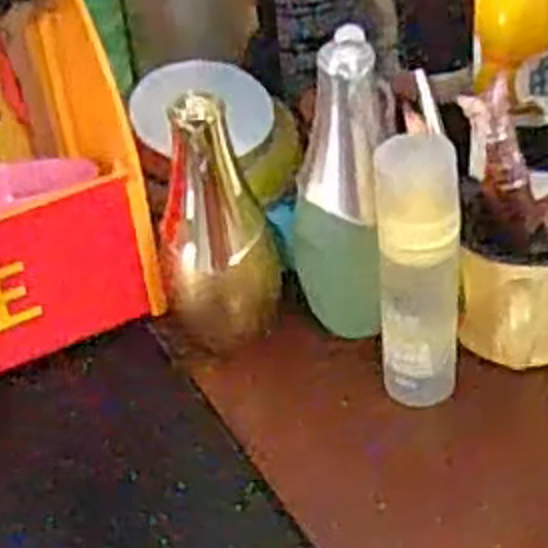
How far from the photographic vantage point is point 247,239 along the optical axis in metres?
0.540

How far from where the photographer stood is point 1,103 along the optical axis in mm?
606

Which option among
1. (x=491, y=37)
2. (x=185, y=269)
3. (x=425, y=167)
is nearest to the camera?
(x=425, y=167)

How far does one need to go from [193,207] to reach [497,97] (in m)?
0.146

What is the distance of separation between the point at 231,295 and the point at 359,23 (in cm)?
17.1

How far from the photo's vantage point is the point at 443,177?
482mm

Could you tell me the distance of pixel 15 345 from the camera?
22.26 inches

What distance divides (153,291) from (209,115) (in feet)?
0.377

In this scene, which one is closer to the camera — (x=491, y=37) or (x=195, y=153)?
(x=195, y=153)

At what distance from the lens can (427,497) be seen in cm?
55.9

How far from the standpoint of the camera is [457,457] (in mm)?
561

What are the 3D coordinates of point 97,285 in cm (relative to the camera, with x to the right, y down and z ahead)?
(-8.9, 0.6, 57.2)

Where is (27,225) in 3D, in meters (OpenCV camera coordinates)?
(-0.119, -0.024, 0.547)

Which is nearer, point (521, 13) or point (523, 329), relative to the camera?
point (523, 329)

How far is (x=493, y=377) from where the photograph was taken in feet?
1.844

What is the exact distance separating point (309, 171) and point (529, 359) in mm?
133

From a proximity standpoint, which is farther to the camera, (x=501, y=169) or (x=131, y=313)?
(x=131, y=313)

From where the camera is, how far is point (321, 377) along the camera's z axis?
0.566m

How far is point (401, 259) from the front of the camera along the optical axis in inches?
19.49

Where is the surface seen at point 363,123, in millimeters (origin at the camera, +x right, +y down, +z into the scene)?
(40, -67, 513)

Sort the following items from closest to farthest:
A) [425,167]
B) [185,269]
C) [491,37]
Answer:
[425,167] < [185,269] < [491,37]

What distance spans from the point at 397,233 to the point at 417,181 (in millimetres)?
24

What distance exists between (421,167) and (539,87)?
0.144 meters
